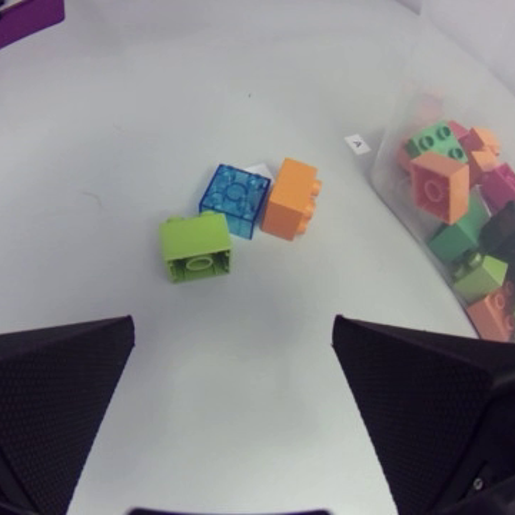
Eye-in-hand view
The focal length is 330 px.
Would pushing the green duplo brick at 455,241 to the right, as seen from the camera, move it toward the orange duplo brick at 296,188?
no
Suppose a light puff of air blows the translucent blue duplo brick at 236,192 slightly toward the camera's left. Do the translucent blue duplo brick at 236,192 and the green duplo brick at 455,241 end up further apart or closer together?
further apart
